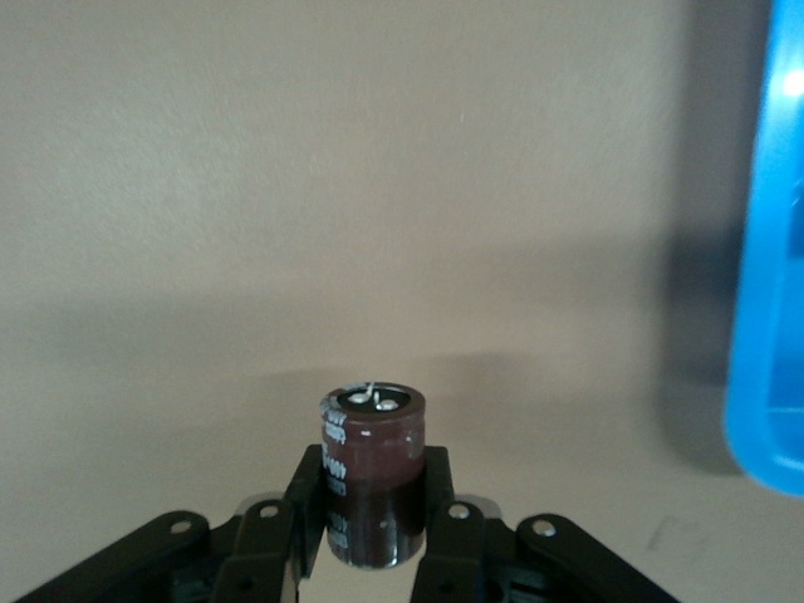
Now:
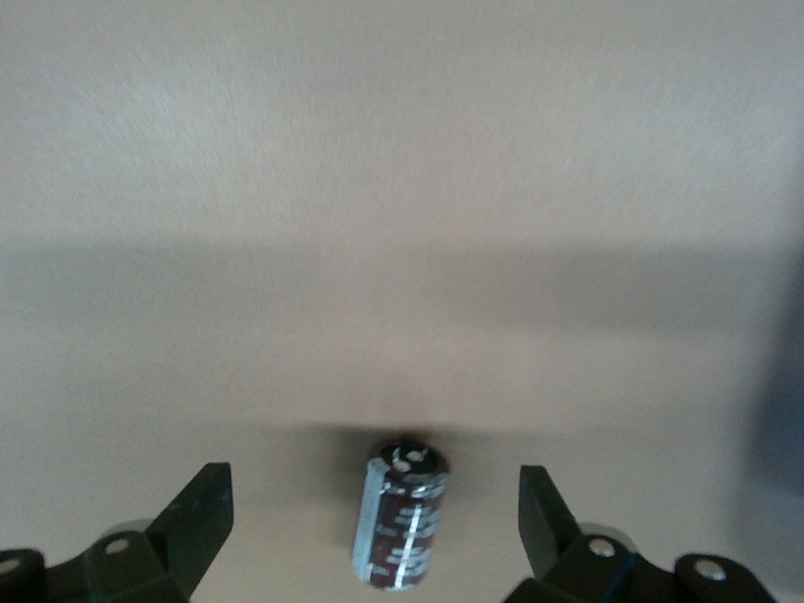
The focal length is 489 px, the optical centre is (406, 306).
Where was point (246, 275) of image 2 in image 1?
[209, 255]
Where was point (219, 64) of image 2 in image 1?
[164, 81]
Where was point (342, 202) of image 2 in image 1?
[280, 183]
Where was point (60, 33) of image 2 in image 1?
[33, 72]
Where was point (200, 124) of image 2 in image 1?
[155, 133]
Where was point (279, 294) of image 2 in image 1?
[238, 267]
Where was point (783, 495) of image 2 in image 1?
[693, 390]
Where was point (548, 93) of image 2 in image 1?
[436, 69]
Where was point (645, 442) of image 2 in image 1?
[567, 358]
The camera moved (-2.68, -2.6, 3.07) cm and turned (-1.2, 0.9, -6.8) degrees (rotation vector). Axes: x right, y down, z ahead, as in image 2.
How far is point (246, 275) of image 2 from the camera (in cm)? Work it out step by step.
Same point in image 1: (209, 255)
Lens distortion: small
With the camera's turn undone = (209, 255) rotated by (1.2, -0.9, 6.8) degrees = (208, 221)
Shift in y = 221 - 275 = -54 px
Pixels from centre = 221 - 306 = -85 px
Depth = (focal length * move down - pixels from centre * move ahead) / shift = (489 * (-2.6) - (-85) * 3.07) / (-54) = (-1271.4 - (-260.95)) / (-54) = -1010.45 / (-54) = 18.7 cm
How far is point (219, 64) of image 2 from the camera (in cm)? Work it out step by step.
Same point in image 1: (164, 81)
Lens distortion: small
With the camera's turn undone = (164, 81) rotated by (1.2, -0.9, 6.8) degrees = (181, 39)
Shift in x = 181 - 219 = -38 px
Pixels from centre = 181 - 406 = -225 px
Depth = (focal length * move right - pixels from centre * move ahead) / shift = (489 * (-2.68) - (-225) * 3.07) / (-38) = (-1310.52 - (-690.75)) / (-38) = -619.77 / (-38) = 16.3 cm
